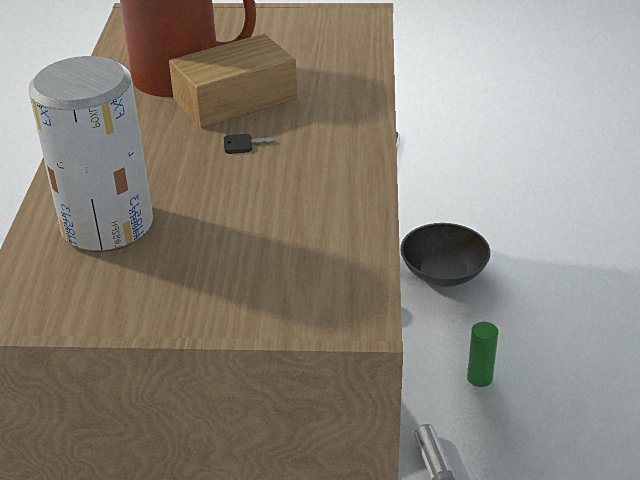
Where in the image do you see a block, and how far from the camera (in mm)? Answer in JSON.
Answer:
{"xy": [233, 80], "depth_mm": 818}

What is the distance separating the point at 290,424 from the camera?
0.66 meters

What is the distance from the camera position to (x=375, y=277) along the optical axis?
0.68 m

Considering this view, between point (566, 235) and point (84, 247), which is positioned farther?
point (566, 235)

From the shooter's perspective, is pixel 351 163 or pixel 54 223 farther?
pixel 351 163

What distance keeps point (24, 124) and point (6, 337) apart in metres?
0.85

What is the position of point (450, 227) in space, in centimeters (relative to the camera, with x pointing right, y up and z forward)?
(15.2, 1.5, 117.3)

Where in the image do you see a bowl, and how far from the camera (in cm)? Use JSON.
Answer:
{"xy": [445, 253], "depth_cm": 117.4}

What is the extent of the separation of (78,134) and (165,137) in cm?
18.3

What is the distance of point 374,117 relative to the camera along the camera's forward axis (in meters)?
0.84

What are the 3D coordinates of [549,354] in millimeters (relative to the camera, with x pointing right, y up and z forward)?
(239, -119, 1048)

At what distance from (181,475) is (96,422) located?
0.07 meters

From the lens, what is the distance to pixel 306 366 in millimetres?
630

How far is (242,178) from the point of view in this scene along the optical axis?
771mm

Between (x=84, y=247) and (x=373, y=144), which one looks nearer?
(x=84, y=247)

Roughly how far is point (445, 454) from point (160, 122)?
0.40m

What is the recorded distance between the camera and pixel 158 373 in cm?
64.0

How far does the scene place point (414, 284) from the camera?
114.0 cm

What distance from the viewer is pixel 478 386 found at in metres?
1.01
